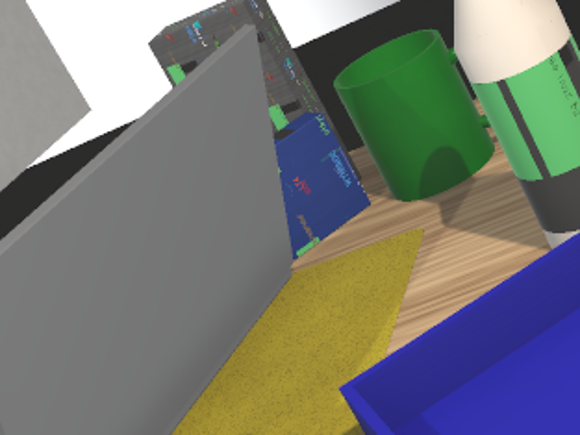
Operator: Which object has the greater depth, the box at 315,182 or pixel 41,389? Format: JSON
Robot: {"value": "box at 315,182"}
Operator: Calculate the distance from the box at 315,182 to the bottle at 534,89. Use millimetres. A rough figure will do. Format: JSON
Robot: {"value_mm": 284}
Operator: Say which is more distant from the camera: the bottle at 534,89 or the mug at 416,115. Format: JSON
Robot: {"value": "mug"}
